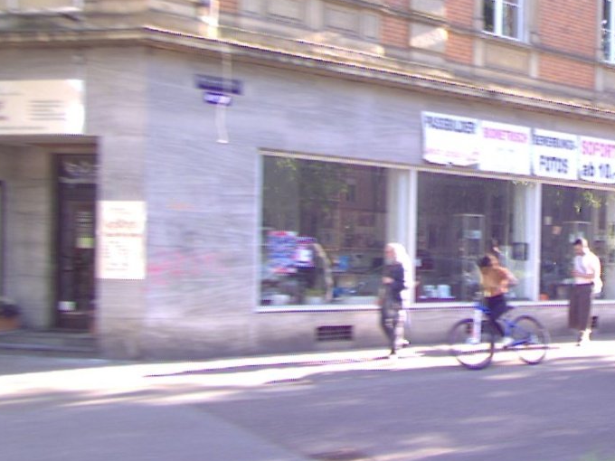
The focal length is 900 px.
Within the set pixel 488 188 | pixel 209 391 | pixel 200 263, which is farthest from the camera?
pixel 488 188

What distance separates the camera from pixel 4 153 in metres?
14.8

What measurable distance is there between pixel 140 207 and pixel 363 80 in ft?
12.8

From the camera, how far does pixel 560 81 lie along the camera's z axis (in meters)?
16.6

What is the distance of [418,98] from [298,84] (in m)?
2.17

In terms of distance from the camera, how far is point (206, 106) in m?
13.2

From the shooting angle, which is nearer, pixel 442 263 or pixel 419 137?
pixel 419 137

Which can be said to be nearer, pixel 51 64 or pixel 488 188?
pixel 51 64

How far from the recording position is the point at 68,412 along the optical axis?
923cm

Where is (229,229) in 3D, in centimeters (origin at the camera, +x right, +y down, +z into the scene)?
(-103, -1, 1327)

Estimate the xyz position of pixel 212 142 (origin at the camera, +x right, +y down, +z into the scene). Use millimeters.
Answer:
(-1240, -1171, 13182)

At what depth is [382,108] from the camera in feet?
47.6

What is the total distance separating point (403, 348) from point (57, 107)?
5.84 meters

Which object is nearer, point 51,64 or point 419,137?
point 51,64

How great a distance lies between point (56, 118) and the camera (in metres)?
13.3

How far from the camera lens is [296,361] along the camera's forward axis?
1258 centimetres

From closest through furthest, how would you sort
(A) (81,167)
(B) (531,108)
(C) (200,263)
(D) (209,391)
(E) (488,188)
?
(D) (209,391)
(C) (200,263)
(A) (81,167)
(B) (531,108)
(E) (488,188)

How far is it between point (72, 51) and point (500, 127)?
6861 mm

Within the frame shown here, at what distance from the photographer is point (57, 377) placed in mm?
11286

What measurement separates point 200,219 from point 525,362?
4.93m

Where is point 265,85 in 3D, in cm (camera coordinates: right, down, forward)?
(-54, -201, 1354)

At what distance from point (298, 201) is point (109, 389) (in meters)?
9.24

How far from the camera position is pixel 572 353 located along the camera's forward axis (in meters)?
13.5
